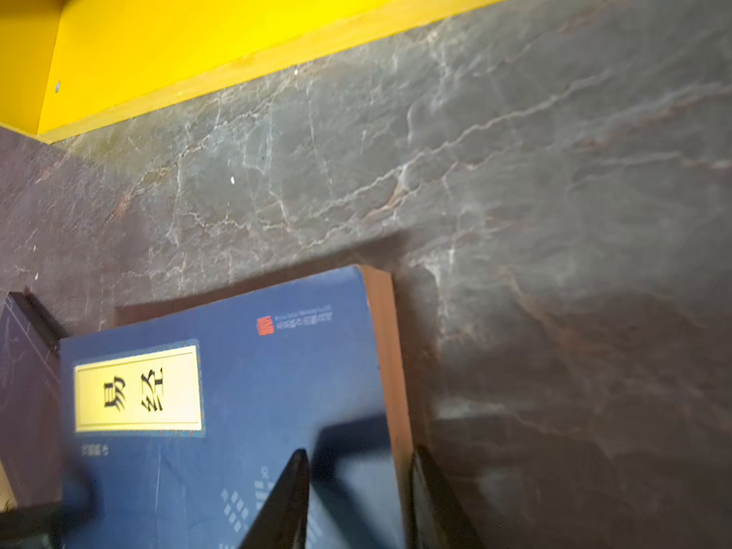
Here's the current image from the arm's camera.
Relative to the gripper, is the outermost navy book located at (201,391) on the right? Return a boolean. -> False
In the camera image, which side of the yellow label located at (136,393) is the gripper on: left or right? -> right
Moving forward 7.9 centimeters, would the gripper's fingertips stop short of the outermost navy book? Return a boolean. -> False
